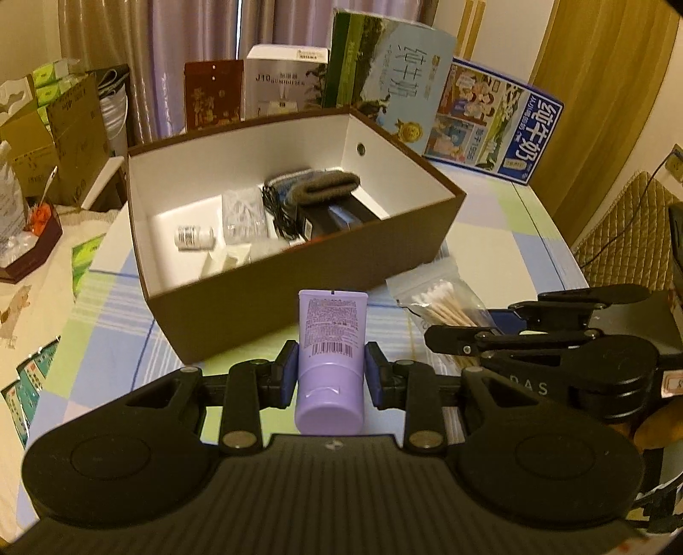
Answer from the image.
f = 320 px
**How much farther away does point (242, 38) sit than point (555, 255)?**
About 559mm.

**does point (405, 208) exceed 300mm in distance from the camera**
Yes.

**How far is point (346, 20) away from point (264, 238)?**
About 354mm.

